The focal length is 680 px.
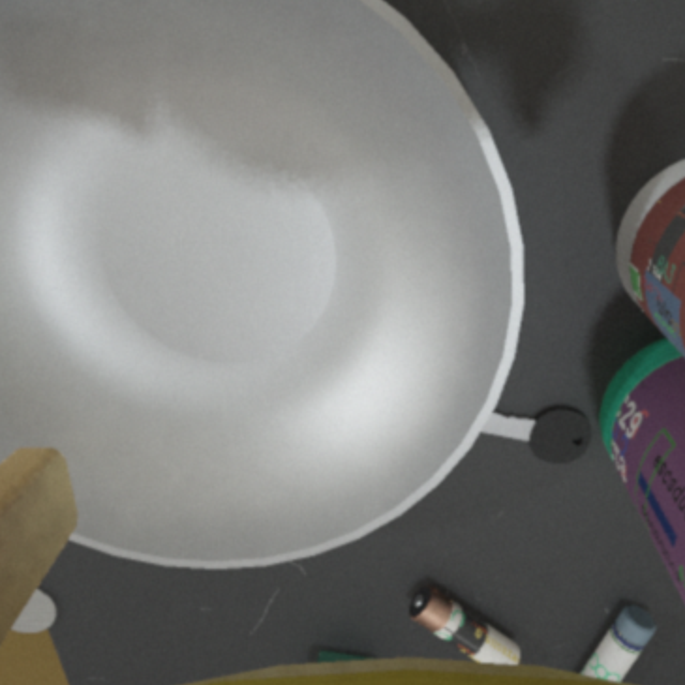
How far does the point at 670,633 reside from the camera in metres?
0.283

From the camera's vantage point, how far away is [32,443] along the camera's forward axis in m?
0.231

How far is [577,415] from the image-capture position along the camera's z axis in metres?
0.240

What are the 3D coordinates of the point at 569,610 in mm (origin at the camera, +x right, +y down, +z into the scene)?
(96, 113, 281)

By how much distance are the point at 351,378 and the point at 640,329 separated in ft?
0.334

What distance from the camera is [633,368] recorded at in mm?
227

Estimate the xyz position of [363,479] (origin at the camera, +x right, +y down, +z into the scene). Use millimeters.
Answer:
(7, 45, 225)

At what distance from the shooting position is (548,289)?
225 millimetres

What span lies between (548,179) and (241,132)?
0.316 feet

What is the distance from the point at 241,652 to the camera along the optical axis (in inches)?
11.89

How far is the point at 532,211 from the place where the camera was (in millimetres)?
214

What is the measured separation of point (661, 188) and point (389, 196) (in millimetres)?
83

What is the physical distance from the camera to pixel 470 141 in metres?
0.170

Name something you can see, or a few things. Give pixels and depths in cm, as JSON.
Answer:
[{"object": "battery", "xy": [462, 627], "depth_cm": 27.2}, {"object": "coin", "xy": [38, 612], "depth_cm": 29.7}, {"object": "bowl", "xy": [190, 235], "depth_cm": 22.3}, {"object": "key", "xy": [547, 432], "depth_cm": 24.3}, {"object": "marker", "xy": [622, 644], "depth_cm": 27.1}]
